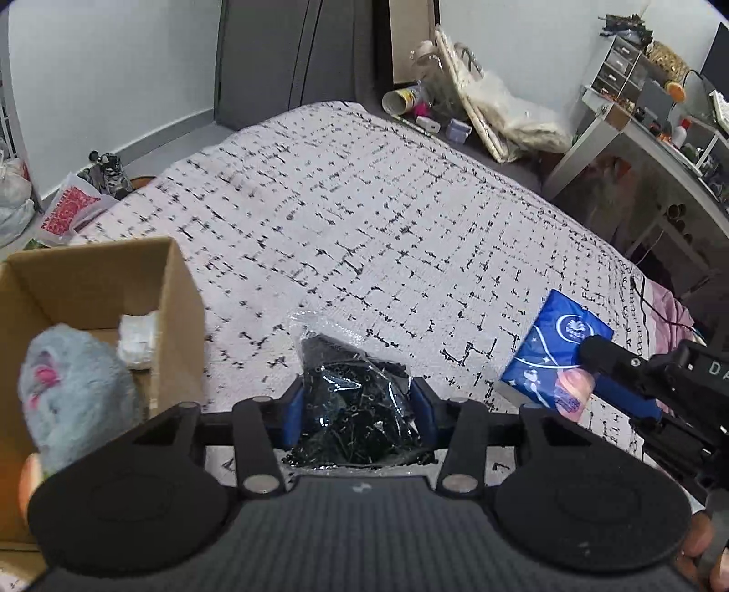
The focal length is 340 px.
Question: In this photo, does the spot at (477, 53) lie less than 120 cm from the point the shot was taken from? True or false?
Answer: true

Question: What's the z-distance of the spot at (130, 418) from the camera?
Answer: approximately 16 cm

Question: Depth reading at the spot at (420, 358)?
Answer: approximately 27 cm

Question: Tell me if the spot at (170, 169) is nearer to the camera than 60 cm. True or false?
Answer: true

